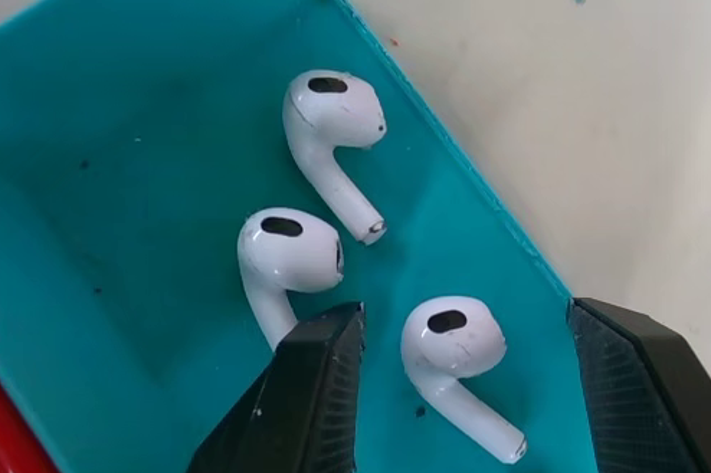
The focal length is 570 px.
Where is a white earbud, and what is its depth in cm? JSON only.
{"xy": [334, 108], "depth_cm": 11.2}
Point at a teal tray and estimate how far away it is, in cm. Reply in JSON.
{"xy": [154, 360], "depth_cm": 11.1}
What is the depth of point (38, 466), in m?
0.08
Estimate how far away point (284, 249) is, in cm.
10.3
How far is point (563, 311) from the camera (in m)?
0.12
